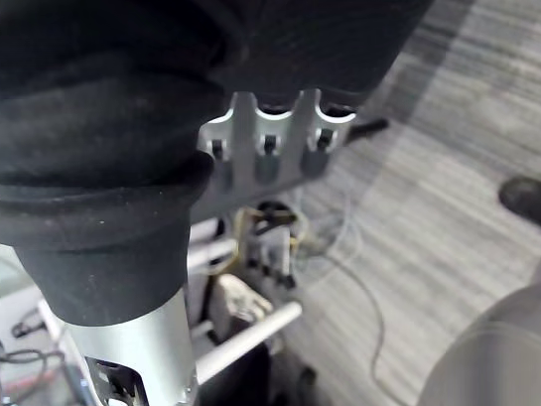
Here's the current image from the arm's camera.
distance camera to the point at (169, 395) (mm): 71
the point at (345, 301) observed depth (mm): 915
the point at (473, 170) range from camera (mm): 608
